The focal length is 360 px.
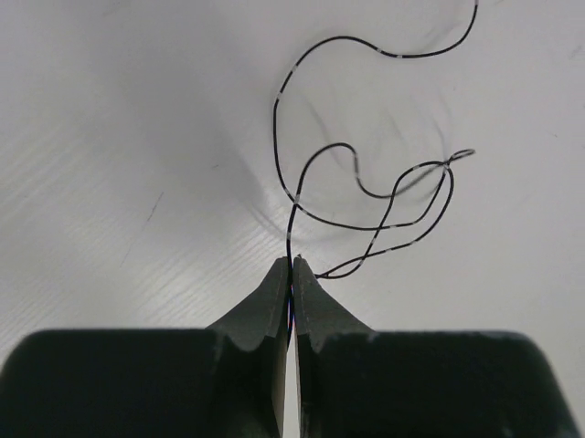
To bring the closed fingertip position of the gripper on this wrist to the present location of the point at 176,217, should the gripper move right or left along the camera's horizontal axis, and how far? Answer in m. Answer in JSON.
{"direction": "left", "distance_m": 0.050}

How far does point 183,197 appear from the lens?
6.87 inches

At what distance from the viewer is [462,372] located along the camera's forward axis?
0.101ft

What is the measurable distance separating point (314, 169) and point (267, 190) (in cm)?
2.7

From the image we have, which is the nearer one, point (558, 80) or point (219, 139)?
point (219, 139)

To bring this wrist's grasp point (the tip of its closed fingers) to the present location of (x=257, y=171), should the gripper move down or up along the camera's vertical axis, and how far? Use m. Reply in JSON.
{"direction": "up", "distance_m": 0.046}

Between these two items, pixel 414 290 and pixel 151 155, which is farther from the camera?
pixel 414 290

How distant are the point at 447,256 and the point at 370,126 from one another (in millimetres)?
103

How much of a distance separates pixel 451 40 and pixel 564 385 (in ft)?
1.028

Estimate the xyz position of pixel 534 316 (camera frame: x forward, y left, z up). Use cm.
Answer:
(26.8, -19.4, -6.7)

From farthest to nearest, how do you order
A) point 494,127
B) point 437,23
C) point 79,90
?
point 494,127 > point 437,23 > point 79,90

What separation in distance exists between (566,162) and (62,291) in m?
0.306

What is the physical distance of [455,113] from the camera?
0.195 meters

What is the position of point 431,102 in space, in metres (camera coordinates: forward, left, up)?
(0.189, -0.081, 0.068)

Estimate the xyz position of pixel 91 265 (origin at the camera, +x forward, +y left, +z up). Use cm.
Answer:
(17.5, 9.3, -1.8)

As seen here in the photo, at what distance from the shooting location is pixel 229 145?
0.172 meters

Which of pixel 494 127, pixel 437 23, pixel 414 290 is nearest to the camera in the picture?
pixel 437 23

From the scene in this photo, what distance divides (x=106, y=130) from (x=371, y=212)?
14.0 cm

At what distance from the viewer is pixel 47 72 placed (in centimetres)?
14.6

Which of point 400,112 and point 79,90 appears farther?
point 400,112

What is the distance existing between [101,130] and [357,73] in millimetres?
123

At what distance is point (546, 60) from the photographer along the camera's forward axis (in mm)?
198

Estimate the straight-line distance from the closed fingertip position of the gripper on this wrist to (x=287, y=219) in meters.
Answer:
0.048

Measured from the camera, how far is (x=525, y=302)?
0.260 metres

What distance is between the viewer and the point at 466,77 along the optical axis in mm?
190

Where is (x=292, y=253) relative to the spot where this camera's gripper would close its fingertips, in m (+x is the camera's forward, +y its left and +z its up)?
(0.050, -0.007, 0.003)

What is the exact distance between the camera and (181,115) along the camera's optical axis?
0.532 feet
